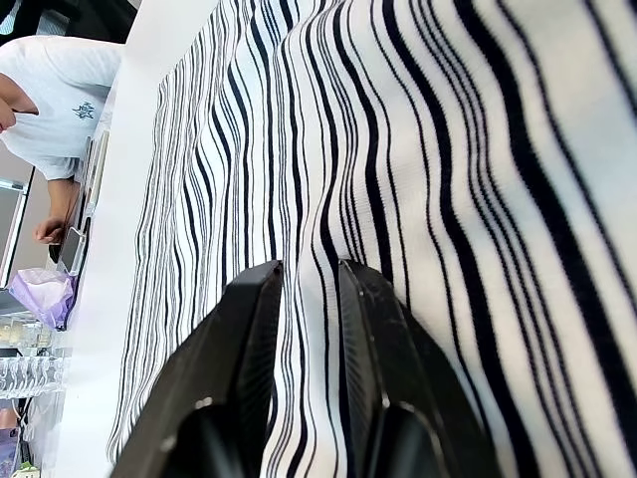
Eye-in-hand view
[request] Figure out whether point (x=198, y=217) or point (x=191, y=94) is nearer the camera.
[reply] point (x=198, y=217)
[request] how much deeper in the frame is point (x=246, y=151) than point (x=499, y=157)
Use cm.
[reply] 9.3
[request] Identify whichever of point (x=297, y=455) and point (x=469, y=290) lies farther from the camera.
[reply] point (x=297, y=455)
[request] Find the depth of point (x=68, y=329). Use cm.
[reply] 53.3
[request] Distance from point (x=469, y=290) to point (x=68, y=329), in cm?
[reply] 67.8
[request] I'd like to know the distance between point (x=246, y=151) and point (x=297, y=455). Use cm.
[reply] 14.5
